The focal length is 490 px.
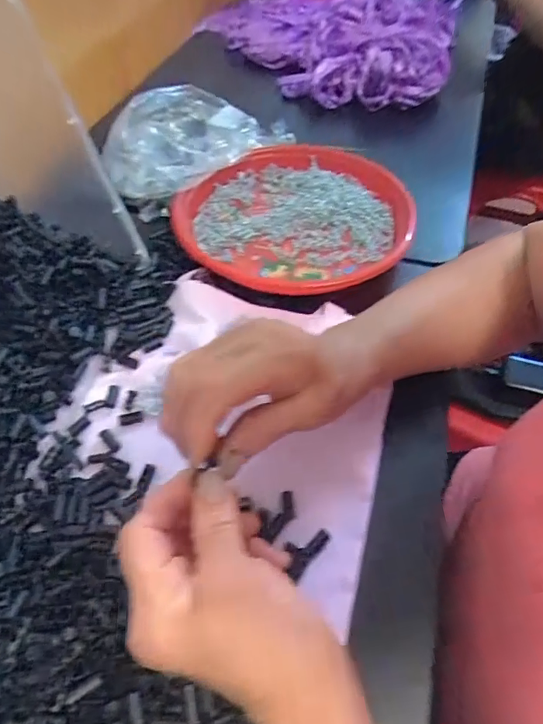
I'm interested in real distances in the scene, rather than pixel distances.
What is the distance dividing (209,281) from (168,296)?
0.130 feet

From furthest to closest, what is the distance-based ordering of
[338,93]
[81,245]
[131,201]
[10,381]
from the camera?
[338,93], [131,201], [81,245], [10,381]

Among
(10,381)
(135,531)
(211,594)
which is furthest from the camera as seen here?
(10,381)

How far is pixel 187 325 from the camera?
428 mm

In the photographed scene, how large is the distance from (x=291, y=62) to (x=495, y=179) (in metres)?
0.532

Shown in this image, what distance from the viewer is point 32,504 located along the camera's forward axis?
0.326 metres

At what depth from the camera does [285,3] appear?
85.3 cm

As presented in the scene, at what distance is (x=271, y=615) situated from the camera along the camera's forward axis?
20.4cm

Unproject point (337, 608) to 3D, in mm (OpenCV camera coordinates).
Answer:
(39, 145, 288)

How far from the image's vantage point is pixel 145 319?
0.430 metres

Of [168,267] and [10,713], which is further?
[168,267]

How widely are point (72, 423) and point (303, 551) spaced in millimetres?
196

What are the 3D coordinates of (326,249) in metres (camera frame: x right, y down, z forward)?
(0.054, -0.111, 0.483)

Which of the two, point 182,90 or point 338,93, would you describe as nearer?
point 182,90

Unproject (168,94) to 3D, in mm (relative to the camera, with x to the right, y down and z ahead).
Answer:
(-113, -293, 535)

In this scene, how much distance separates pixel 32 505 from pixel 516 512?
30.7cm

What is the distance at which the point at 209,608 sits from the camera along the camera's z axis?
20.0 cm

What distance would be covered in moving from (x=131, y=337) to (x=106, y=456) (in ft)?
0.361

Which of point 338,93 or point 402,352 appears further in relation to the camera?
point 338,93

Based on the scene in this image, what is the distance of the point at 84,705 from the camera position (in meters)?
0.253

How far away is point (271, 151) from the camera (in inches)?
22.52

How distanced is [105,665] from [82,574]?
55mm

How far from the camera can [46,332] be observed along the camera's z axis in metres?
0.389
